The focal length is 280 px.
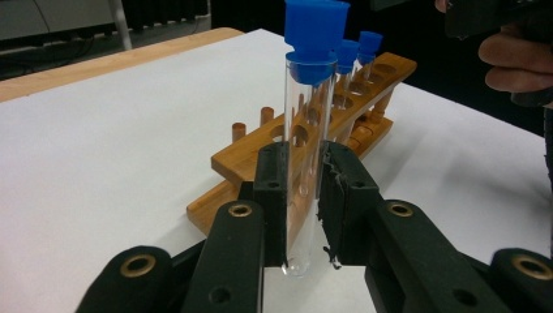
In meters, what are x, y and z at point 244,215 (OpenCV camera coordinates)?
(-0.008, 0.015, 0.070)

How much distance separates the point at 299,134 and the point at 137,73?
379mm

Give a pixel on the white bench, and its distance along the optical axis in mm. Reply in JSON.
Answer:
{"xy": [98, 142], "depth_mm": 273}

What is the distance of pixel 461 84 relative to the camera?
746mm

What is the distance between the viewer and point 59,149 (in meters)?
0.260

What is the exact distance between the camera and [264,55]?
47.1cm

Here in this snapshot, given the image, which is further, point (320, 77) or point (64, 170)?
point (64, 170)

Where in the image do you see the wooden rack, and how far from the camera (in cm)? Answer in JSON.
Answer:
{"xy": [251, 149], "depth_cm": 15.8}

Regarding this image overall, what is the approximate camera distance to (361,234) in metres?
0.079

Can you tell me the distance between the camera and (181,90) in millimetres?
362

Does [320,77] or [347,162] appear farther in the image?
[347,162]

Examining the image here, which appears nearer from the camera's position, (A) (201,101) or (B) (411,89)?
(A) (201,101)

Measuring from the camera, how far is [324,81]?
0.219ft

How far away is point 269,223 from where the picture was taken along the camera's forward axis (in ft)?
0.266

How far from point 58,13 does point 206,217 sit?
1.690 metres

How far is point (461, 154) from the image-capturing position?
1.054 ft

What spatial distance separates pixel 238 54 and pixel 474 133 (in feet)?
1.180

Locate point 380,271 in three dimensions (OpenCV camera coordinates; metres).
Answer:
(0.027, 0.029, 0.072)

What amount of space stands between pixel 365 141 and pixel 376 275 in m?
0.238
